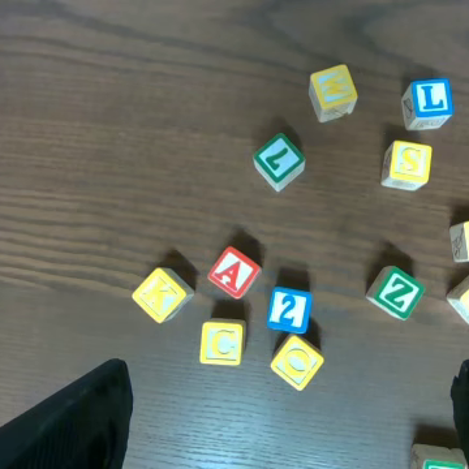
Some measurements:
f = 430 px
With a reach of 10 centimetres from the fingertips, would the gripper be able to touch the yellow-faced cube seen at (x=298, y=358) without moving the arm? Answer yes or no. no
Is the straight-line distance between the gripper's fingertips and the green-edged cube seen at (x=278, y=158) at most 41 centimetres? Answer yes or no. yes
